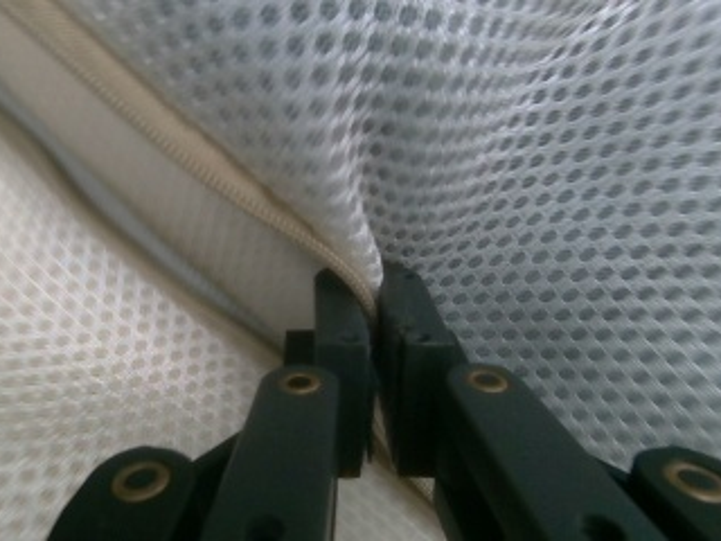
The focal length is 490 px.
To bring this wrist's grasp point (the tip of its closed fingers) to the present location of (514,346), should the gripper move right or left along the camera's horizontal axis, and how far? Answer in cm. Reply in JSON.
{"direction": "right", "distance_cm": 3.5}

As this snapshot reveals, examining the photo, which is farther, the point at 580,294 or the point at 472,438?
the point at 580,294

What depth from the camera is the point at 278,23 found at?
7.5 centimetres

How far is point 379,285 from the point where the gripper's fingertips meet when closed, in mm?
17

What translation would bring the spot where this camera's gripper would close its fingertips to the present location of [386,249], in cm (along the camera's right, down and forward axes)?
(0.7, -1.1, -0.4)

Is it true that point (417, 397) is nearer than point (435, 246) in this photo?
Yes

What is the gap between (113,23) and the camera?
0.081 meters

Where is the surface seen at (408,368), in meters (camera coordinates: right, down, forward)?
(0.007, 0.015, 0.077)

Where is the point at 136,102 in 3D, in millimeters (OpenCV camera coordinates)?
(-41, -31, 85)

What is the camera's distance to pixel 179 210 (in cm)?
9.9

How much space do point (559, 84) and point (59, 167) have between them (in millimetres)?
103

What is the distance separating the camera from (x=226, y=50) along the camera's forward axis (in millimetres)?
78

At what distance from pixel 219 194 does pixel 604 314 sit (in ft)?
0.257

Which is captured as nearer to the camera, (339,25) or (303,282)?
(339,25)

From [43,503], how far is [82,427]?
14 mm

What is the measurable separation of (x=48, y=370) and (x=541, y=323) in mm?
100

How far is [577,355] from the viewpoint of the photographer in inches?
4.02

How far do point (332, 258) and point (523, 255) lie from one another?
1.51 inches

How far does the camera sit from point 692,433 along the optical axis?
0.317 ft

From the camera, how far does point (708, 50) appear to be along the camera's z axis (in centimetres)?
8.9

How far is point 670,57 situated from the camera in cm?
9.1

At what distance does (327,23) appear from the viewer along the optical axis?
0.248 ft

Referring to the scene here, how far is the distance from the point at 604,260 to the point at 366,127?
0.052 meters

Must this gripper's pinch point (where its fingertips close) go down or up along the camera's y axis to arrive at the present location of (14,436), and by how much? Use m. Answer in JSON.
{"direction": "down", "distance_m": 0.025}

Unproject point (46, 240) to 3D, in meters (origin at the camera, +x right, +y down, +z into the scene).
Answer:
(-0.067, -0.006, 0.098)
